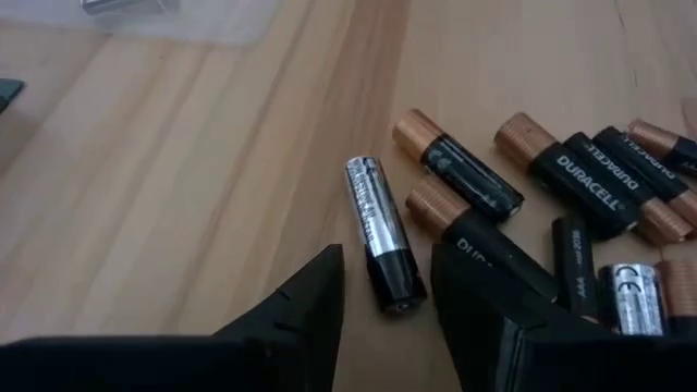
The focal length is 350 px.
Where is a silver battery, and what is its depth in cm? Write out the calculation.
Pixel: (381, 231)
Edges: (355, 157), (406, 311)
Span in the image = √((406 - 355)² + (311 - 157)²) = 162 px
True span ≈ 5.0 cm
Distance = focal length × true span / span in the image = 350 × 5.0 / 162 = 10.8 cm
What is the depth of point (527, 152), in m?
0.115
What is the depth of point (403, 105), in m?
0.140
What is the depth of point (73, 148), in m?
0.139
